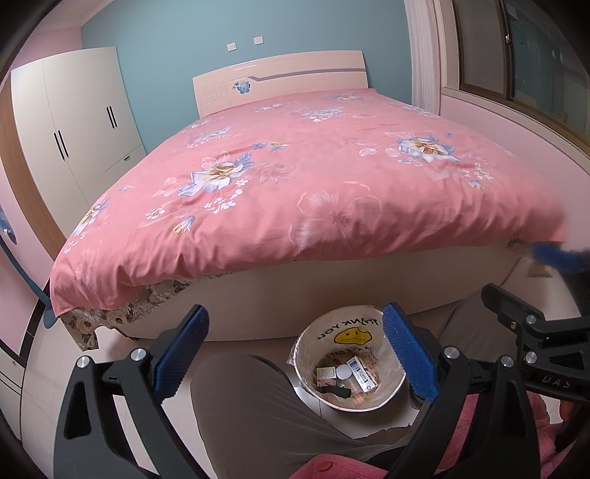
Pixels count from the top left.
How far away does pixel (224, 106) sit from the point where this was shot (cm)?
193
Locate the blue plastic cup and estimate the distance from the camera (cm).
not in this picture
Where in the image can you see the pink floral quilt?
(313, 177)
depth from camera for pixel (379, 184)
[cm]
36
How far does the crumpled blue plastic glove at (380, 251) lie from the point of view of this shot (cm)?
can't see any crumpled blue plastic glove
